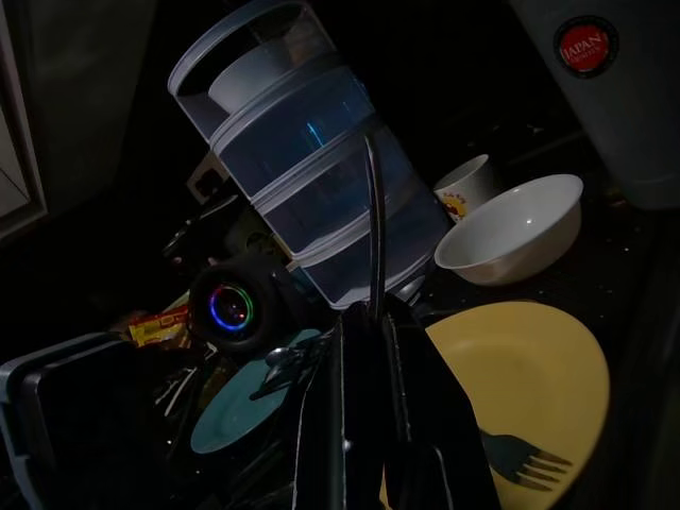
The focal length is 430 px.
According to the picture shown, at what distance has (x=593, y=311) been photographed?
318 mm

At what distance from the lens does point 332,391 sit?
0.07 meters

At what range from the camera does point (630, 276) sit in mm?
325

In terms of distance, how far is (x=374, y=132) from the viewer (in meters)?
0.59

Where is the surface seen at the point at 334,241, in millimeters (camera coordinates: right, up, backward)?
(-6, 4, -586)

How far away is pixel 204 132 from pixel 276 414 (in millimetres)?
384

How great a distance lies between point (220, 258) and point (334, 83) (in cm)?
42.1

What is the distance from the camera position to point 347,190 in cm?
57.8

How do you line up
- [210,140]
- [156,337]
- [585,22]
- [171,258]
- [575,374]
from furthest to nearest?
[156,337] > [171,258] > [210,140] > [585,22] > [575,374]

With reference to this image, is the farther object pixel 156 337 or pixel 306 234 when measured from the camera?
pixel 156 337

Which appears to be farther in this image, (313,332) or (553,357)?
(313,332)

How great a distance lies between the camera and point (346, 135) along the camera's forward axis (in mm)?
561

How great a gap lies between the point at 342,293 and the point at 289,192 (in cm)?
17.7

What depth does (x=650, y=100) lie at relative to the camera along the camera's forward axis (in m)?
0.33

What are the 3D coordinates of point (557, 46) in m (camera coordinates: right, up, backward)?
(0.176, 0.159, -0.341)

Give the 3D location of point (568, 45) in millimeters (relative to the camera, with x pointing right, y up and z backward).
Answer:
(182, 156, -333)

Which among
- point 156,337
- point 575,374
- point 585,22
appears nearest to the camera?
point 575,374

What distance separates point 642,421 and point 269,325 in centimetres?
48.8

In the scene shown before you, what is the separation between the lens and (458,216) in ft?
1.88

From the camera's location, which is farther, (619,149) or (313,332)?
(313,332)

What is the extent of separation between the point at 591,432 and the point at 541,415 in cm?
4.4

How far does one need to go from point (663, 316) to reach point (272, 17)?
0.54 m

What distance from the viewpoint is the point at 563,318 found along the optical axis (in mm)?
293
